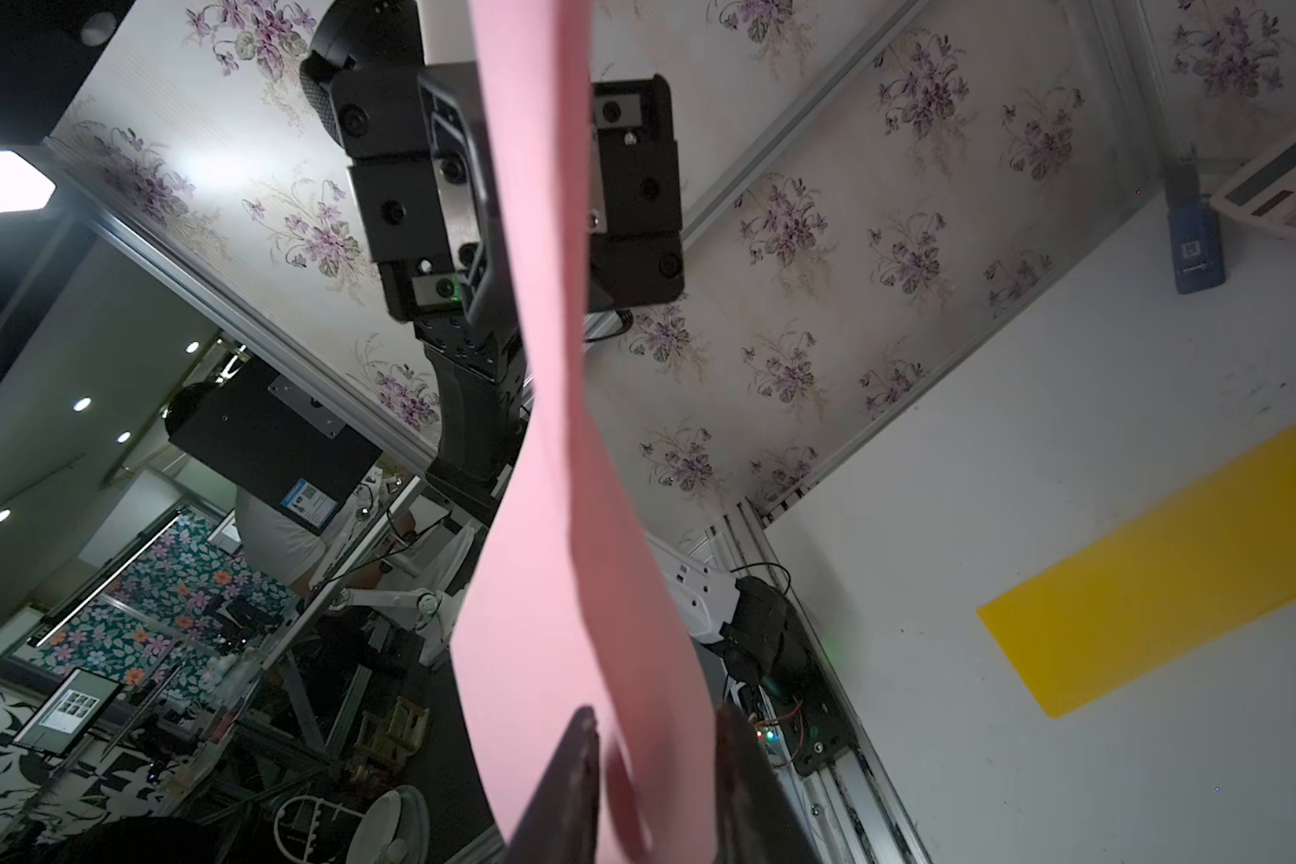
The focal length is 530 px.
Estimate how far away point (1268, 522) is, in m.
0.416
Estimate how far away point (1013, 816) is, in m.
0.415
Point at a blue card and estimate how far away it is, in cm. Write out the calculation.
Location: (1198, 240)
Edge pixels: (1190, 204), (1202, 289)
Apparent size = sqrt((1202 - 1190)^2 + (289 - 204)^2) = 86 px
True size ≈ 9.3 cm
Depth = focal length * true size / apparent size = 530 * 9.3 / 86 = 57.3 cm
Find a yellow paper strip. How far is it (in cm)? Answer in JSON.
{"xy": [1195, 567], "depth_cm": 43.0}
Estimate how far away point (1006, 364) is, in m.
0.685
